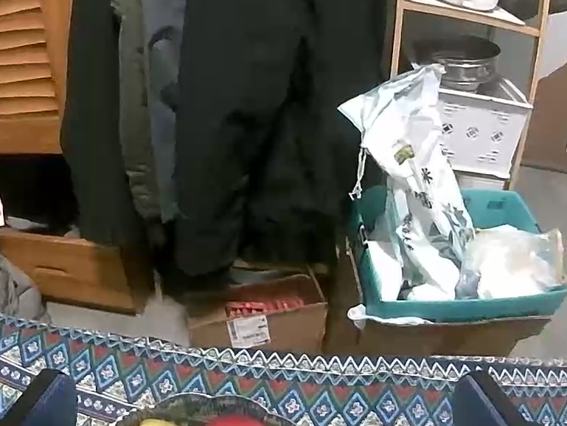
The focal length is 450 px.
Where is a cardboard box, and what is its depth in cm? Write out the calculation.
Pixel: (247, 317)
Edge pixels: (189, 328), (326, 310)
Apparent size = √((326 - 189)² + (328 - 310)²) = 138 px
Physical size ≈ 26.7 cm
Distance from the camera = focal length · physical size / apparent size = 450 · 26.7 / 138 = 87.1 cm
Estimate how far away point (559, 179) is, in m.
1.593
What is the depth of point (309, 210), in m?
0.733
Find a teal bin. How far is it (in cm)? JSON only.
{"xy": [492, 207], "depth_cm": 81.5}
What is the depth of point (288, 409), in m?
0.470
